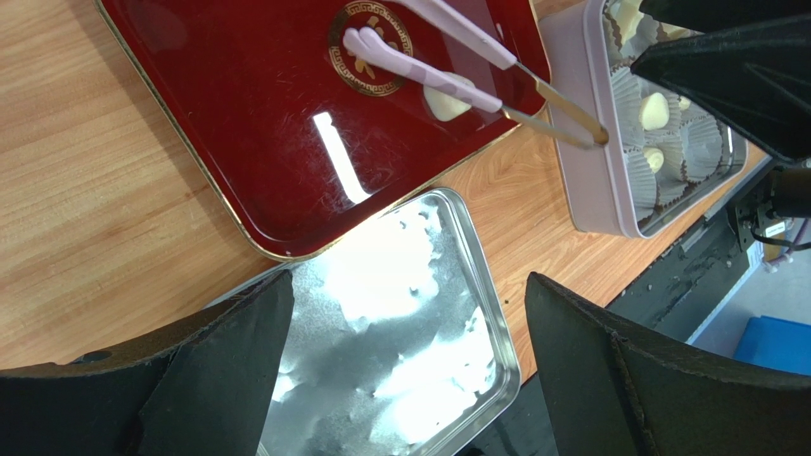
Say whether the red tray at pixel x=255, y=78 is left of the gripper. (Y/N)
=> Y
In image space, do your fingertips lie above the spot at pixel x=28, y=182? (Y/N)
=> N
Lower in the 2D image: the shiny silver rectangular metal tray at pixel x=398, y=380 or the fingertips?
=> the shiny silver rectangular metal tray at pixel x=398, y=380
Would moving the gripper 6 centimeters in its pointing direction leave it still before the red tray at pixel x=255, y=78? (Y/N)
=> Y
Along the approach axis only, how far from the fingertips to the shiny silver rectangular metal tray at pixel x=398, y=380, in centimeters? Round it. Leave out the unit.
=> 2
